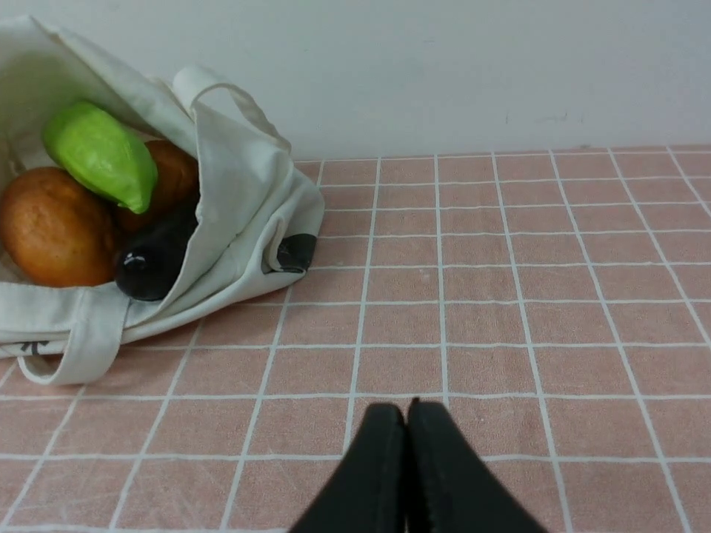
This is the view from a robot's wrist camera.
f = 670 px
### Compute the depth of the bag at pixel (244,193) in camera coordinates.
39.8 cm

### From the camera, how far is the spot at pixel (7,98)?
38.3 cm

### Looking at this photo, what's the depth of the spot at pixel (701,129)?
55.8 cm

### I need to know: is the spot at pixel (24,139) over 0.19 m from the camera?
yep

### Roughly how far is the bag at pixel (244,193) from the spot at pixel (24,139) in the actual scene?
13.6 cm

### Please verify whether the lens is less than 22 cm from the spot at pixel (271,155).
nope

